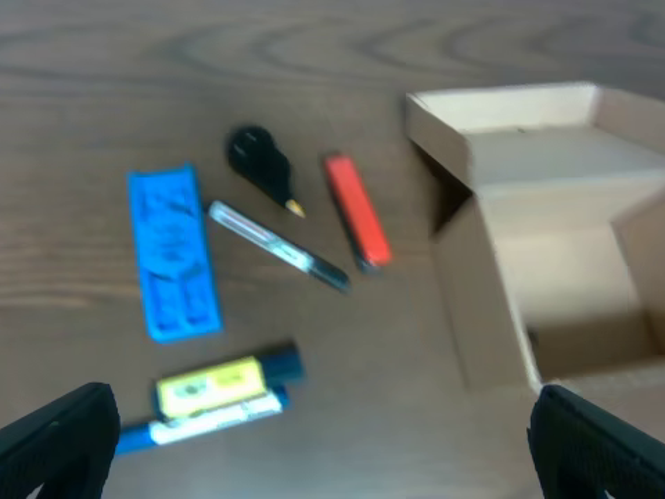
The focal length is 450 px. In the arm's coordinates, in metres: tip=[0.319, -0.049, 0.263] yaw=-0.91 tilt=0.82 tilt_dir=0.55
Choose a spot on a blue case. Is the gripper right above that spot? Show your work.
Blue case: at (180, 300)
Going straight down, the gripper lands at: (276, 414)
Gap right in the picture ≈ -0.079 m
Gap up in the picture ≈ 0.083 m
Picture right, in the arm's axes = (cos(yaw), sin(yaw)) = (cos(-0.91), sin(-0.91)) = (0.614, -0.790)
Picture up, in the arm's axes = (-sin(yaw), cos(yaw)) = (0.790, 0.614)
Move = gap right · picture right + gap up · picture up = -0.079 · (0.614, -0.790) + 0.083 · (0.790, 0.614) = (0.017, 0.113) m
Target = tip + move = (0.319, -0.049) + (0.017, 0.113) = (0.336, 0.064) m
Distance to move = √(0.017² + 0.113²) = 0.114 m
Lined up (within 0.02 m)? 0.114 ≥ 0.02, so no
